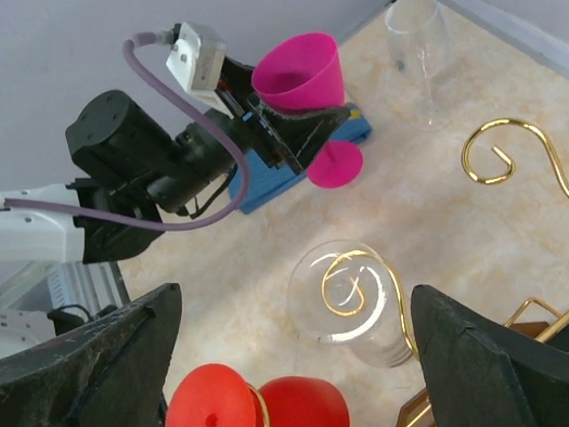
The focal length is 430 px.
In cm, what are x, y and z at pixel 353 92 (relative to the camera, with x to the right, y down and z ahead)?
(11.2, -19.4, 68.7)

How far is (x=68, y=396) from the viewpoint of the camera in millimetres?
76

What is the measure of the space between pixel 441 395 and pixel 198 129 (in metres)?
0.346

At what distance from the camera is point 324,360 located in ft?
1.714

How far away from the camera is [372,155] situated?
0.621m

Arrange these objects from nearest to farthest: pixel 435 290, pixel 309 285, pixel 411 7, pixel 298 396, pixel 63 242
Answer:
pixel 435 290, pixel 309 285, pixel 298 396, pixel 63 242, pixel 411 7

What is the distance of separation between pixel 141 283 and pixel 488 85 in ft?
2.007

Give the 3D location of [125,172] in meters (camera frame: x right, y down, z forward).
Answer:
(-0.141, -0.036, 0.386)

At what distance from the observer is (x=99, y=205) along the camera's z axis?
402 mm

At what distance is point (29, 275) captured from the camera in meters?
0.825

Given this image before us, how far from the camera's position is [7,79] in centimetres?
60.5

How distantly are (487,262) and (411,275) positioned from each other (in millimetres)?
90

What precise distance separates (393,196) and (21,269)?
0.716m

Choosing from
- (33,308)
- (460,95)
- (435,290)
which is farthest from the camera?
(33,308)

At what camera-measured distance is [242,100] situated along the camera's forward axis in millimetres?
400

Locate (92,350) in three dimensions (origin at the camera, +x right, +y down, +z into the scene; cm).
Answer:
(-3.9, 2.8, 8.7)

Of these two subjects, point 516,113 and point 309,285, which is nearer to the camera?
point 309,285

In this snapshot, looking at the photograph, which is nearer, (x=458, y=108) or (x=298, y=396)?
(x=298, y=396)

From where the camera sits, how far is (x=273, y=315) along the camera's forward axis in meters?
0.578

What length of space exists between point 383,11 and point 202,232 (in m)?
0.500

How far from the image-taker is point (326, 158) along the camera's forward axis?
1.629 ft

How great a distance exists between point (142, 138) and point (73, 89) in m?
0.367

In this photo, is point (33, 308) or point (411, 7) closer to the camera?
point (411, 7)
